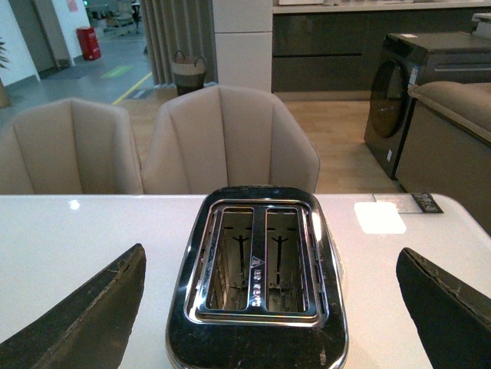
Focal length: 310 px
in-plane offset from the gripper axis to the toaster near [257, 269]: 0.1 in to the right, then 5.7 in down
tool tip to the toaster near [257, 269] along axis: 5.5 in
